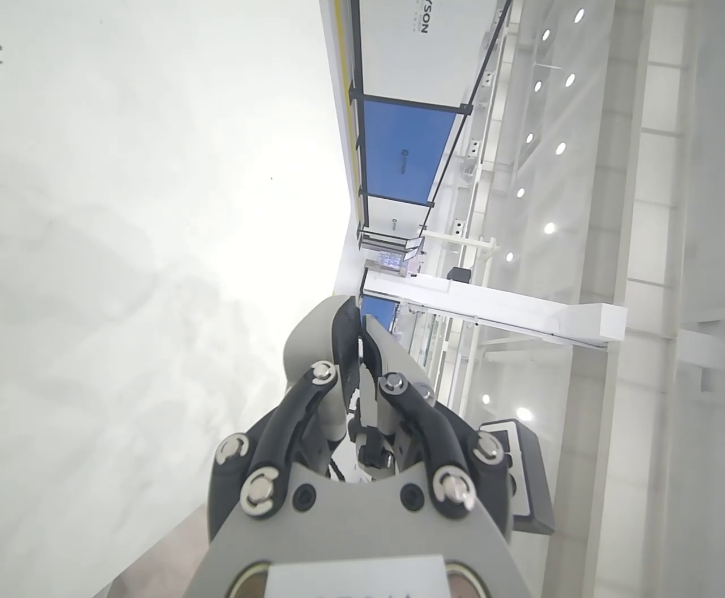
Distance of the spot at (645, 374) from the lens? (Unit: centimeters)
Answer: 244.3 centimeters
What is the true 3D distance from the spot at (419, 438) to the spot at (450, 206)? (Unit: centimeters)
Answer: 505.5 centimeters
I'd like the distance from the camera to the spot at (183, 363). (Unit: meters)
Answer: 0.215 meters
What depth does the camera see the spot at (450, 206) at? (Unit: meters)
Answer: 4.495 meters
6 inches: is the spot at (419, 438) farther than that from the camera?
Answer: No
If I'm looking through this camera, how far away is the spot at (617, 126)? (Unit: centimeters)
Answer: 311.3 centimeters
